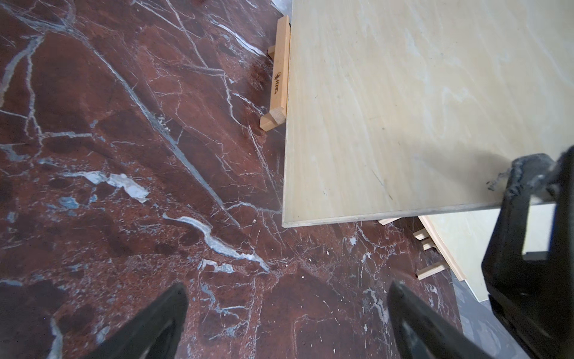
Lateral shift needed to align the end effector with the board at (431,90)?
=> In the left-right direction, the board at (431,90) is displaced from the claw by 5.4 in to the right.
How far must I push the gripper forward so the fingertips line up with the board at (431,90)?
=> The axial distance from the jaws to the board at (431,90) is 5.6 in.
Along the gripper frame's vertical axis, how far is the board at (431,90) from where the gripper points?
=> To bring the jaws onto the board at (431,90) vertically in the wrist view, the gripper should travel 2.8 in up.
